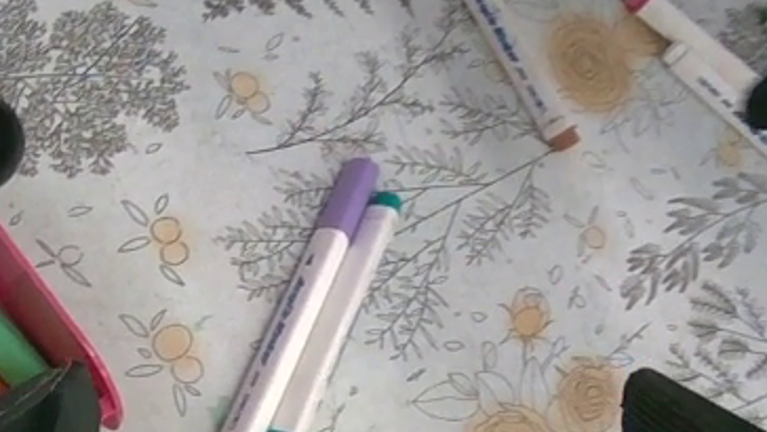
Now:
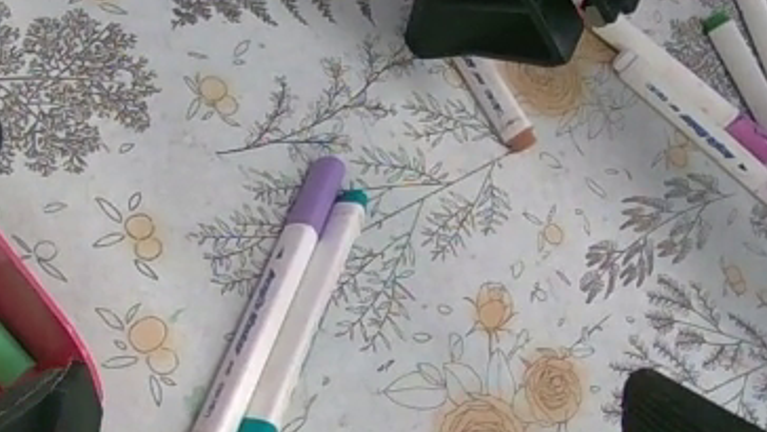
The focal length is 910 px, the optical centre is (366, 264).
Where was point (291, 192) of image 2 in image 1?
[323, 194]
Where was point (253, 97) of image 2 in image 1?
[286, 94]
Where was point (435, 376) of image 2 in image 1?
[466, 386]
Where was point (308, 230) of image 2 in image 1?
[339, 235]
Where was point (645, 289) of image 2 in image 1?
[689, 295]
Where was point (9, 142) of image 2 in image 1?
[34, 142]
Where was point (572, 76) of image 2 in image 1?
[619, 70]
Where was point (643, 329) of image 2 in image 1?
[685, 338]
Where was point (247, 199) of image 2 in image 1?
[277, 201]
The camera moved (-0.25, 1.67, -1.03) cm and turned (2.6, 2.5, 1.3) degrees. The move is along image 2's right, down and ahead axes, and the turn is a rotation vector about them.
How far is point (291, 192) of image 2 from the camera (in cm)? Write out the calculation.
In image 1: (323, 194)
Lens distortion: small
Corrected for the turn = (323, 194) rotated by (-2.6, -2.5, -1.3) degrees = (282, 237)
Disparity in y = 237 − 192 = 45 px
Pixels from centre = 237 − 264 = -27 px
Depth = (focal length × move down − pixels from centre × move ahead) ÷ disparity = (910 × 1.67 − (-27) × (-1.03)) ÷ 45 = (1519.7 − 27.81) ÷ 45 = 1491.89 ÷ 45 = 33.2 cm
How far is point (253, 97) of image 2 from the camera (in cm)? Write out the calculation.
In image 1: (286, 94)
Lens distortion: small
Corrected for the turn = (286, 94) rotated by (-2.6, -2.5, -1.3) degrees = (243, 138)
Disparity in y = 138 − 97 = 41 px
Pixels from centre = 138 − 264 = -126 px
Depth = (focal length × move down − pixels from centre × move ahead) ÷ disparity = (910 × 1.67 − (-126) × (-1.03)) ÷ 41 = (1519.7 − 129.78) ÷ 41 = 1389.92 ÷ 41 = 33.9 cm
